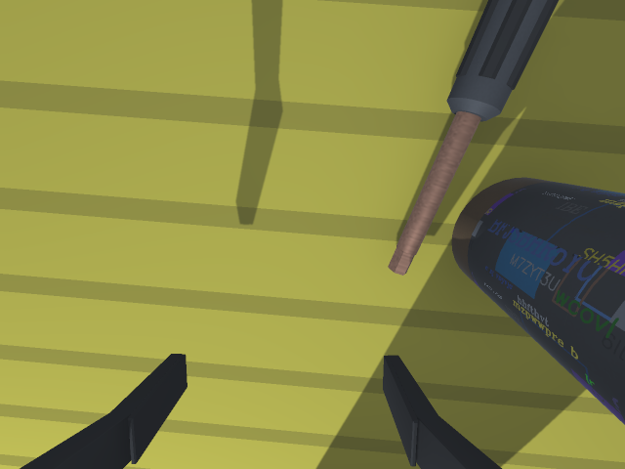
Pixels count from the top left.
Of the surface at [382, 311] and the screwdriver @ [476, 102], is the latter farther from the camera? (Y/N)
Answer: N.
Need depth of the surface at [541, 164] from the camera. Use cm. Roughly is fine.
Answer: 11cm.
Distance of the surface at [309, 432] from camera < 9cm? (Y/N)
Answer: N.
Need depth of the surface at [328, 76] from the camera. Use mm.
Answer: 108mm.
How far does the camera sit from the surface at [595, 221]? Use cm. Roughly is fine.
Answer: 7cm.
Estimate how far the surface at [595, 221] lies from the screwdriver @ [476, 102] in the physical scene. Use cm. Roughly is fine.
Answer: 5cm.
